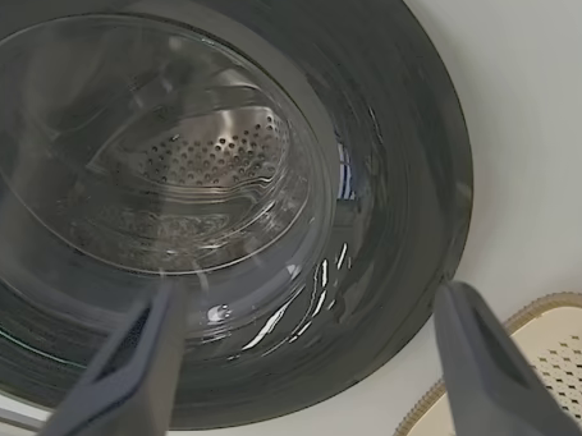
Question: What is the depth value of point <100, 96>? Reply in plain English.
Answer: The camera is 462 mm from point <100, 96>.

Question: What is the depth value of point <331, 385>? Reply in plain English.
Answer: The camera is 546 mm from point <331, 385>.

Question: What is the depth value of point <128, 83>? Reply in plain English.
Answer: The camera is 456 mm from point <128, 83>.

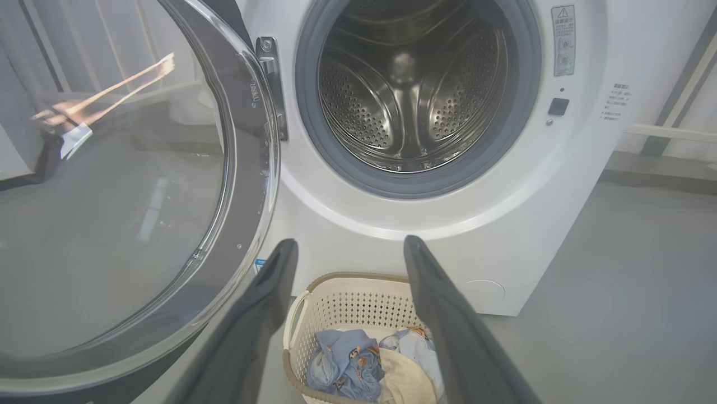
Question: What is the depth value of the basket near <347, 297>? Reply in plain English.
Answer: The camera is 562 mm from the basket near <347, 297>.

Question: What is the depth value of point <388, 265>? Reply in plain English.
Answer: The camera is 538 mm from point <388, 265>.

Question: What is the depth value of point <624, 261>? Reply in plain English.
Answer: The camera is 749 mm from point <624, 261>.

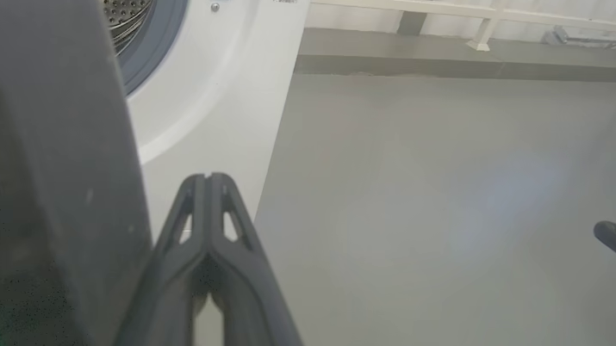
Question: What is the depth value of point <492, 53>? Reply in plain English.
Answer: The camera is 1716 mm from point <492, 53>.

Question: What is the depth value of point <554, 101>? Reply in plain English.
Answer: The camera is 1637 mm from point <554, 101>.

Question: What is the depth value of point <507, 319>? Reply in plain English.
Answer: The camera is 794 mm from point <507, 319>.

